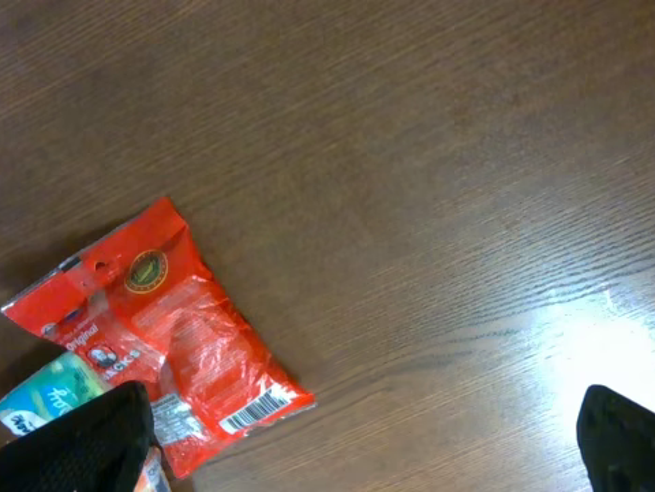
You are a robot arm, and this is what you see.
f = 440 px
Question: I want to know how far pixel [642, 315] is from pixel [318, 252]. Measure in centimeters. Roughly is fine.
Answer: Around 23 cm, point to point.

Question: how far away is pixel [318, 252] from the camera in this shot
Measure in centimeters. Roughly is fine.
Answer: Roughly 30 cm.

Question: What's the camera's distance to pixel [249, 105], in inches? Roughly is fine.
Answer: It's about 11 in away.

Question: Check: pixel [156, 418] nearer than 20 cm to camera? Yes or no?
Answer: No.

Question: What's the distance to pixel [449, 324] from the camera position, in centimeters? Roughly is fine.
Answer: Somewhere near 30 cm.

